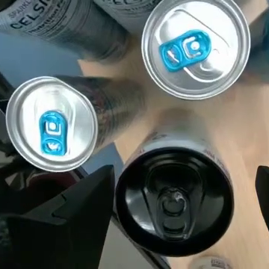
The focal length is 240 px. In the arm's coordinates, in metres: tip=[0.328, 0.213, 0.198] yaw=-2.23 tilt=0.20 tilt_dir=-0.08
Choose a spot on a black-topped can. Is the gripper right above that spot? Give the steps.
Black-topped can: pixel (175, 197)
Spot straight below the gripper: (190, 165)
Gap right in the image ≈ -0.007 m
Gap up in the image ≈ -0.016 m
Image right, in the arm's axes = (cos(yaw), sin(yaw)) = (cos(-2.23), sin(-2.23)) = (-0.612, -0.790)
Image up, in the arm's axes = (-sin(yaw), cos(yaw)) = (0.790, -0.612)
Move = gap right · image right + gap up · image up = -0.007 · (-0.612, -0.790) + (-0.016) · (0.790, -0.612) = (-0.008, 0.015) m
New position = tip + move = (0.328, 0.213) + (-0.008, 0.015) = (0.320, 0.228) m
Length of the move = √((-0.008)² + 0.015²) = 0.017 m
Lined up (within 0.02 m)? 0.017 < 0.02, so yes
